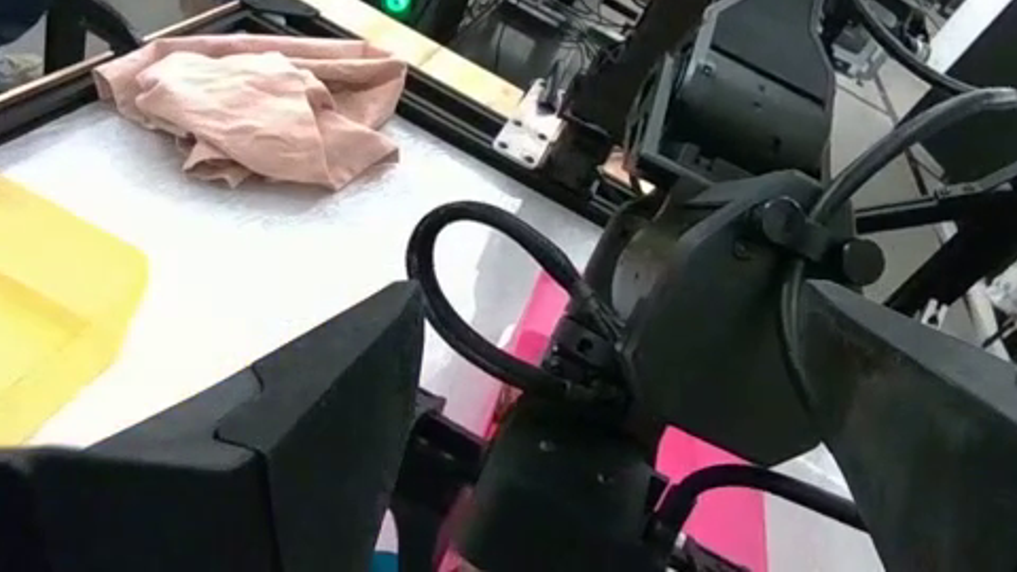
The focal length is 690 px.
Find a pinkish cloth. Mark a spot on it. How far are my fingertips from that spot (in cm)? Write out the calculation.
Where the fingertips would meet: pixel (619, 316), depth: about 11.0 cm
Pinkish cloth: pixel (276, 104), depth: about 54.3 cm
Ahead = object depth - fingertip depth = 54.3 - 11.0 = 43.3 cm
Right of the fingertips: about -23.1 cm
Down from the fingertips: about -9.2 cm
Distance = sqrt(ahead^2 + right^2 + down^2) = sqrt(43.3^2 + (-23.1)^2 + (-9.2)^2) = 49.9 cm
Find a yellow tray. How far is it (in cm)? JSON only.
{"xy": [7, 284], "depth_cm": 40.0}
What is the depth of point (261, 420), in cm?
6.3
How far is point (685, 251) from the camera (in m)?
0.183
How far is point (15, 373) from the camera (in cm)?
36.7
